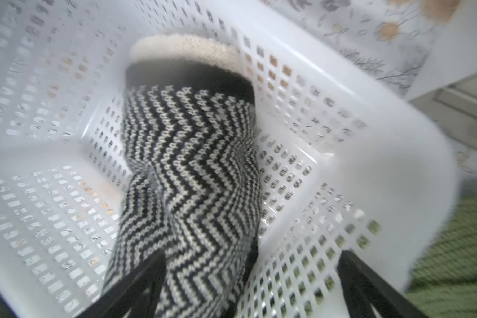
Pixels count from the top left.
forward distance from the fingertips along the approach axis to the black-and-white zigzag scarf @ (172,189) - 3.9 centimeters
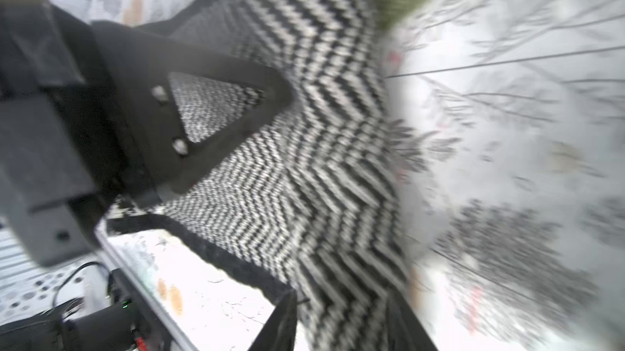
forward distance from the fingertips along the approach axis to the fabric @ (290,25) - 8.8 centimeters
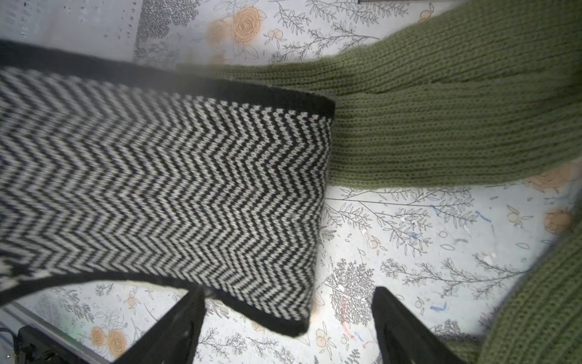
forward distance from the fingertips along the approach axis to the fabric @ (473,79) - 13.8 centimeters
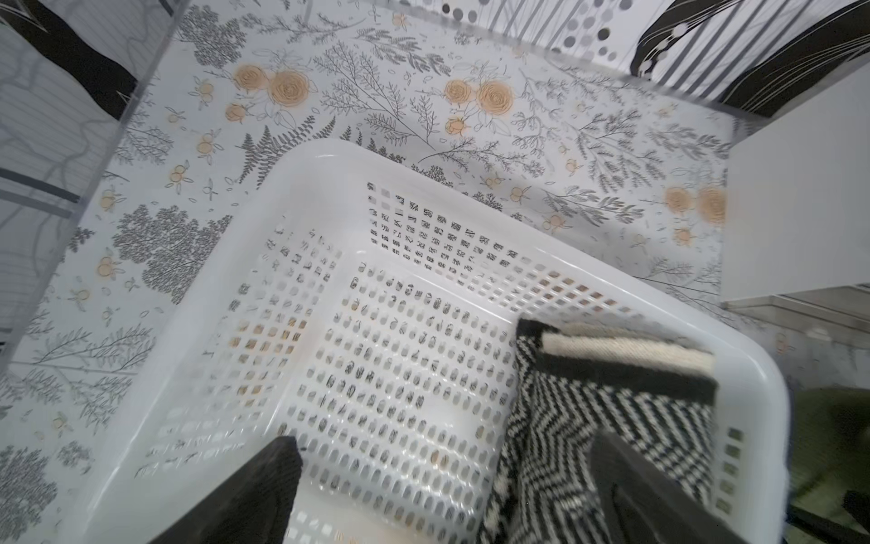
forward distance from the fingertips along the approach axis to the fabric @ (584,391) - 8.9 centimeters
